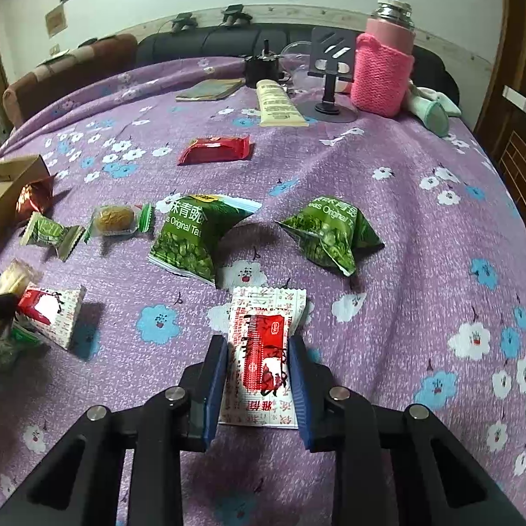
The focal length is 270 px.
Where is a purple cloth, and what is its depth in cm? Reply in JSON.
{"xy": [436, 322], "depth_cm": 12.3}
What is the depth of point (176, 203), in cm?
13.8
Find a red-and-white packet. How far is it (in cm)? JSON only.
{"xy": [265, 316], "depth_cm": 12.8}
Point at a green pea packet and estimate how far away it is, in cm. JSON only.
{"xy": [330, 228], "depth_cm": 14.0}
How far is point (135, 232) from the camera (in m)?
0.176
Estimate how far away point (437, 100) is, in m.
0.299
